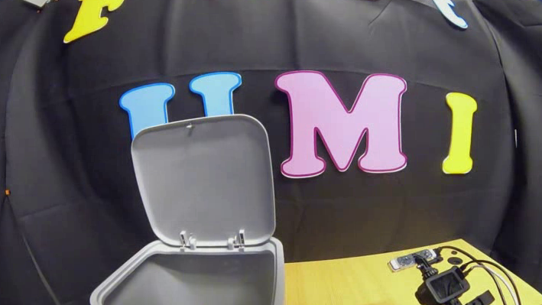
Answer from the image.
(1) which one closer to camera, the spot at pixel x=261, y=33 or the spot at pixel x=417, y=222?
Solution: the spot at pixel x=261, y=33
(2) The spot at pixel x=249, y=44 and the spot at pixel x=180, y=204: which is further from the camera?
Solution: the spot at pixel x=249, y=44
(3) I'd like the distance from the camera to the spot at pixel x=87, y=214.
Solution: 62.8 cm
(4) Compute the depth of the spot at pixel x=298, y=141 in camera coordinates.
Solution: 62.2 cm
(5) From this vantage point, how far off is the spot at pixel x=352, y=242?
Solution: 68.3 cm
